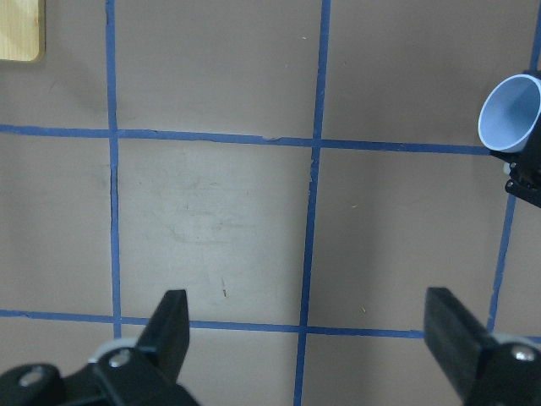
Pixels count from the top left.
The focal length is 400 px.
Tell me the distance from the viewpoint to the point at 270,94.
453 millimeters
What's the range from the camera to the point at 171,320?
124 millimeters
Depth of the point at 382,383 minus depth of the point at 68,63?
74 millimeters
How far does the point at 483,384 lie from the point of view of this shot?
85 millimeters
Along the viewing direction, how far away is the point at 2,201?
478 millimeters
what is distance of the point at 342,262 to the camera
491 millimeters
